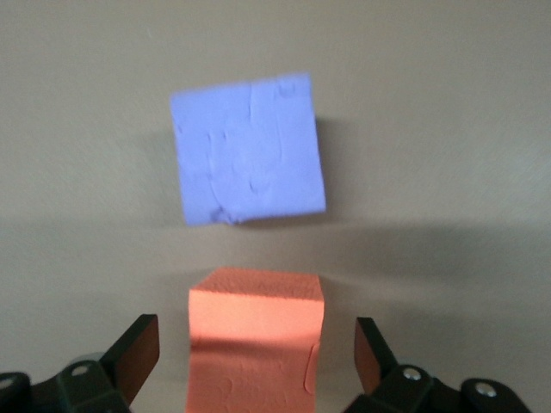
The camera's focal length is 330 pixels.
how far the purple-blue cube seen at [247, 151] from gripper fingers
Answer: around 9.0 centimetres
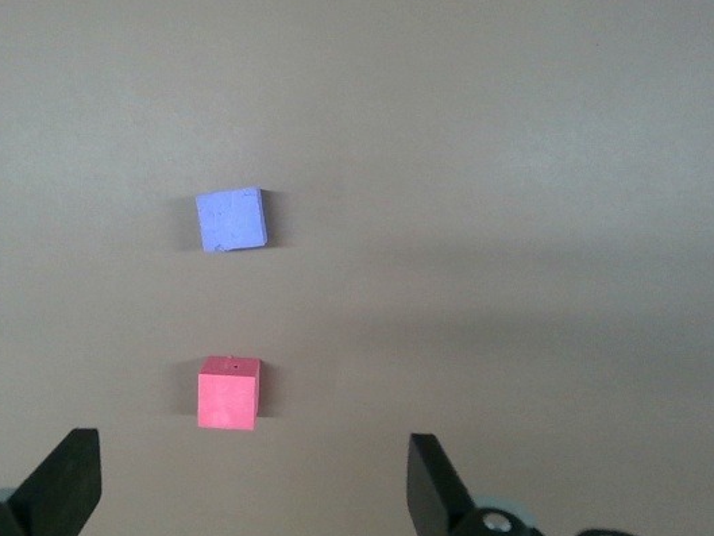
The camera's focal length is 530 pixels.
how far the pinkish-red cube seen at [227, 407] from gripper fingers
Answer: around 39.8 centimetres
